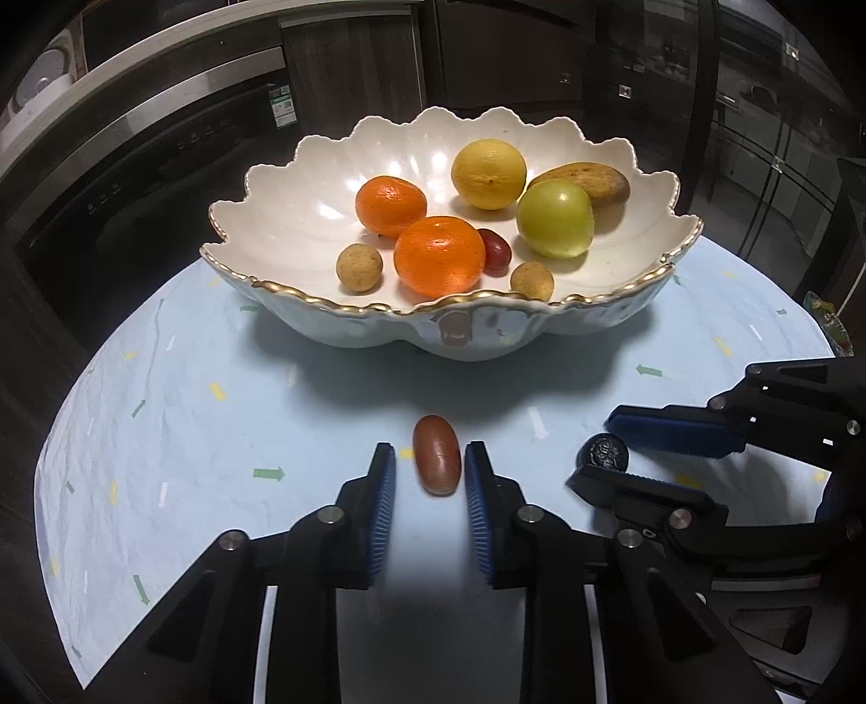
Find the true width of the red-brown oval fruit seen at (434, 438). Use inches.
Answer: 0.6in.
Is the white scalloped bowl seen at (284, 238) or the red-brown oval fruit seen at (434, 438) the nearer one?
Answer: The red-brown oval fruit.
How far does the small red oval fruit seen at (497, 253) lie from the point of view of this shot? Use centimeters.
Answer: 17.2cm.
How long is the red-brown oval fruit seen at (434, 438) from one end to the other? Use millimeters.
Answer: 31mm.
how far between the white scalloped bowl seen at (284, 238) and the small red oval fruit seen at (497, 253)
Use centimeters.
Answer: 13.5cm.
